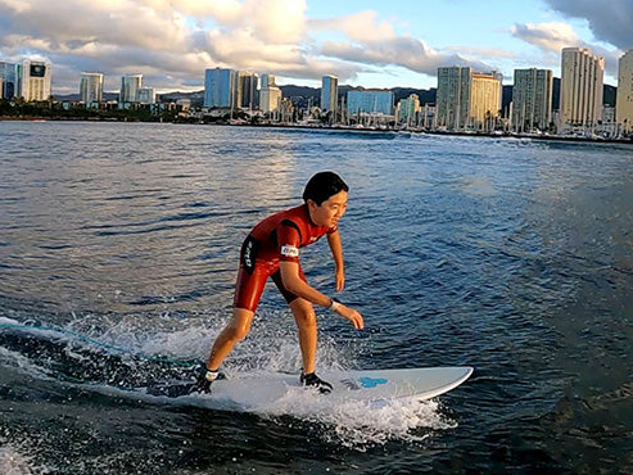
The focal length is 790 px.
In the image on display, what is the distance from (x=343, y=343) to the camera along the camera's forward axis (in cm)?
999

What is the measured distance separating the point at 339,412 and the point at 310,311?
3.11 feet

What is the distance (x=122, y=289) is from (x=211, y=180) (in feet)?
83.5

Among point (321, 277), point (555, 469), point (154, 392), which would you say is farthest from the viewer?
point (321, 277)

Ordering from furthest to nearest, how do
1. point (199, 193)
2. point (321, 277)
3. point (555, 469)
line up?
point (199, 193) → point (321, 277) → point (555, 469)

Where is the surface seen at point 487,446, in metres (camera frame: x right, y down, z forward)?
(1.44, 1.75, 6.71)

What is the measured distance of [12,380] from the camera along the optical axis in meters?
7.67

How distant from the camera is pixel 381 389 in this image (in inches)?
295

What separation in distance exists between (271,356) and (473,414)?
2651 mm

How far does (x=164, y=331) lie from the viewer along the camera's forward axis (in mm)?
10003

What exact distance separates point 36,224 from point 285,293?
14.2 meters

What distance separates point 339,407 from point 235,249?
10.2 meters

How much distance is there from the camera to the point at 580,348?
33.1 feet

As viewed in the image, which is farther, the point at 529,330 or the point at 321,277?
the point at 321,277

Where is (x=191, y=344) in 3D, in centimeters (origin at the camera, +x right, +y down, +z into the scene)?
(-145, 124, 927)

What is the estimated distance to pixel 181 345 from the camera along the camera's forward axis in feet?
30.2

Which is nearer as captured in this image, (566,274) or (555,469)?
(555,469)

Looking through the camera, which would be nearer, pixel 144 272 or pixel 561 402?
pixel 561 402

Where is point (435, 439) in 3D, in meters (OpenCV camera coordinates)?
(1.02, 1.72, 6.80)

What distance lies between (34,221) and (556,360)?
48.6 feet

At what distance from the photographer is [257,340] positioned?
9.92 metres

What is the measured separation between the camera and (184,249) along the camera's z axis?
1684 centimetres

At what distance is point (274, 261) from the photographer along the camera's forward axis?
291 inches
